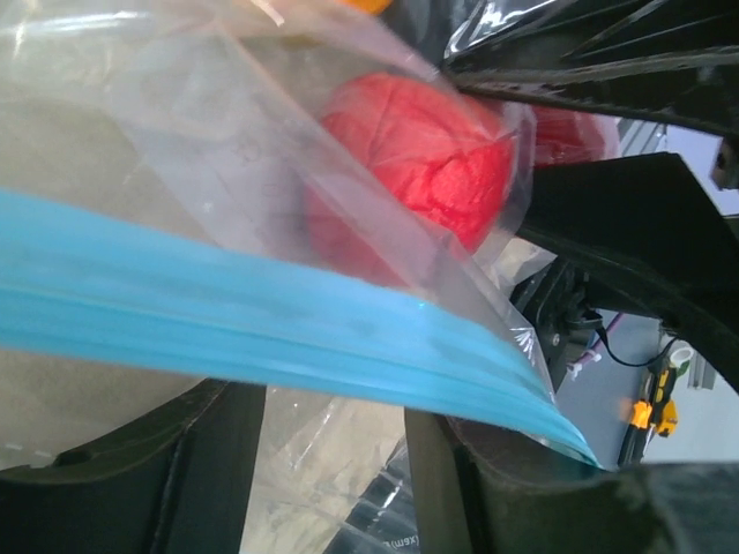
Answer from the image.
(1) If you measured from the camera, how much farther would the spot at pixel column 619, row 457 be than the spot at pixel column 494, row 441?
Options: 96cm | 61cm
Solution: 61cm
